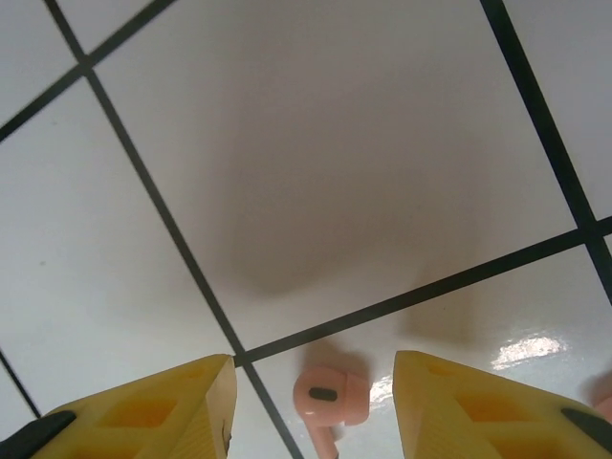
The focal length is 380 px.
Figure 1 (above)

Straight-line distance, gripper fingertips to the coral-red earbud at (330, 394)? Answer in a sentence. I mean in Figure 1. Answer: The coral-red earbud at (330, 394) sits 0.019 m from the gripper's fingertips.
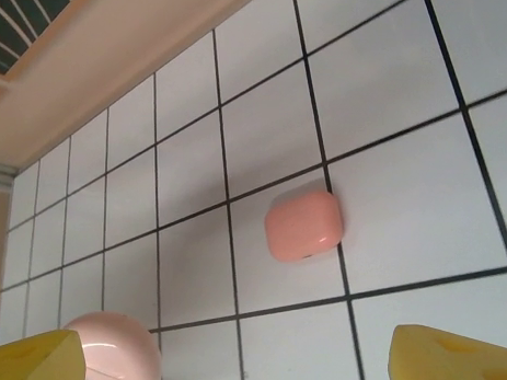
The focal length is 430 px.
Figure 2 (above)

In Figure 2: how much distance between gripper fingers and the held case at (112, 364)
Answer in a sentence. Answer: The distance separating the held case at (112, 364) from the fingertips is 0.100 m.
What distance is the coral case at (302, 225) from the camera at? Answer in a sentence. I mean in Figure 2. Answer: The coral case at (302, 225) lies at roughly 0.305 m from the camera.
